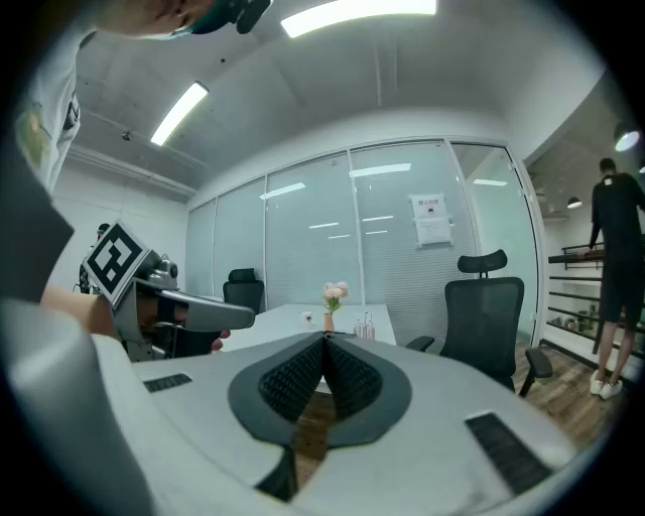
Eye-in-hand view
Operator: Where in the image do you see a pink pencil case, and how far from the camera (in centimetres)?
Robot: I can't see the pink pencil case here.
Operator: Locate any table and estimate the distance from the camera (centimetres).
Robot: (x=279, y=325), 97 cm
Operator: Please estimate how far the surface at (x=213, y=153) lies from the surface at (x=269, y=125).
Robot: The Euclidean distance from the surface at (x=213, y=153) to the surface at (x=269, y=125) measures 165 cm.
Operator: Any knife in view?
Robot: No.
